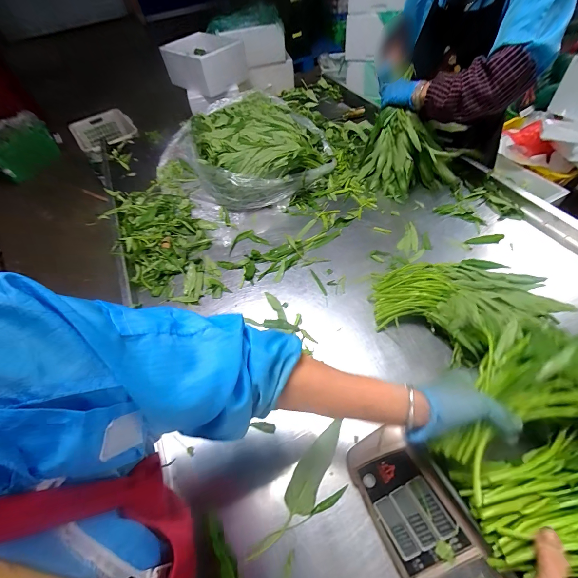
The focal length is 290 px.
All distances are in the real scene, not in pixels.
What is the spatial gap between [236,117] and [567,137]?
1615 millimetres

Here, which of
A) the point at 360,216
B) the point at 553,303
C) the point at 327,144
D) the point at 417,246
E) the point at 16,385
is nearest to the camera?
the point at 16,385

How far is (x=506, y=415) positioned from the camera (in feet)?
1.027

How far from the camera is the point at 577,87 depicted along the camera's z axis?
136.9 cm

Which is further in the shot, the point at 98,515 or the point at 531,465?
the point at 531,465

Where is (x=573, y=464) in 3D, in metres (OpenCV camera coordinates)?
(0.331, 0.204, 0.336)

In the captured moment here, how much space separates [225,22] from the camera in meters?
2.111

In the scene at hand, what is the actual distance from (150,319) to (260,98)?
3.955 ft

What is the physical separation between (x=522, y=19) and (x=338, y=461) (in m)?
0.953

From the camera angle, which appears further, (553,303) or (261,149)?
(261,149)

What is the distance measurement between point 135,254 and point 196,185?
0.328 m

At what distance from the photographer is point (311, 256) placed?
0.778 m

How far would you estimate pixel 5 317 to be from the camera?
164mm

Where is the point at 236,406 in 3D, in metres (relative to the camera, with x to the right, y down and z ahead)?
(-0.051, 0.115, 0.281)

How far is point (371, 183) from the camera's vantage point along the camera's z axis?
0.916 m

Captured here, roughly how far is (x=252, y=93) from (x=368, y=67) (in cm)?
142.6

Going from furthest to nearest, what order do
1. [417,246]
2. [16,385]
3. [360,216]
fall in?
[360,216] > [417,246] > [16,385]

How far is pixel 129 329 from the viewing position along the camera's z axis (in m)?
0.231

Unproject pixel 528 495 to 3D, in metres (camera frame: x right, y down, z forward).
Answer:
(0.271, 0.234, 0.327)

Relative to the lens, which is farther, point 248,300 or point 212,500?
point 248,300

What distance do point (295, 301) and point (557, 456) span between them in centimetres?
50.2

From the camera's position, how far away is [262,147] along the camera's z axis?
0.873 m

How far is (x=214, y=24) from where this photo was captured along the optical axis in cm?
179.7
